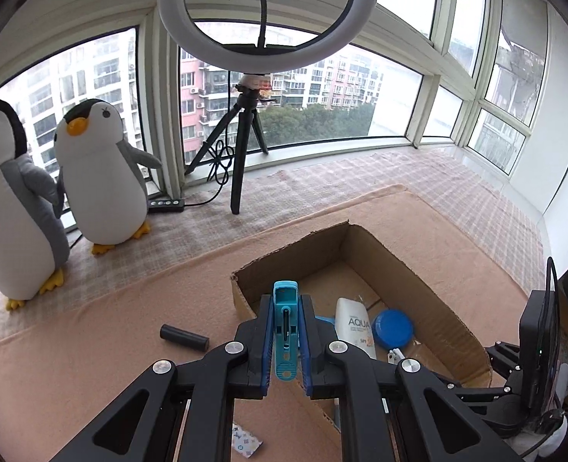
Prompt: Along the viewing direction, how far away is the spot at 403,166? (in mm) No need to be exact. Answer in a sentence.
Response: That's 624 millimeters.

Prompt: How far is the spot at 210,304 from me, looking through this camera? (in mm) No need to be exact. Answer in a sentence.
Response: Its depth is about 246 millimeters.

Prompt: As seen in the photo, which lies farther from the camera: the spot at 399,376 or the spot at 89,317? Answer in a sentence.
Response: My answer is the spot at 89,317.

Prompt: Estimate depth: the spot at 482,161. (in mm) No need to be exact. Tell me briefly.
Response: Somewhere near 1035 millimeters.

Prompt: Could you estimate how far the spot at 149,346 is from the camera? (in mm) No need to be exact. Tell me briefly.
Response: Close to 196 millimeters.

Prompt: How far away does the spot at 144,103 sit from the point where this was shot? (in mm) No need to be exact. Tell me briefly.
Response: Roughly 273 millimeters from the viewpoint.

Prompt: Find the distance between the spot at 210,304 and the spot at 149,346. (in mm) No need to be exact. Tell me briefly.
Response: About 86 millimeters.

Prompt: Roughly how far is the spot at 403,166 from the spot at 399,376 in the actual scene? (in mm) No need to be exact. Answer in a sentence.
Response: That's roughly 692 millimeters.

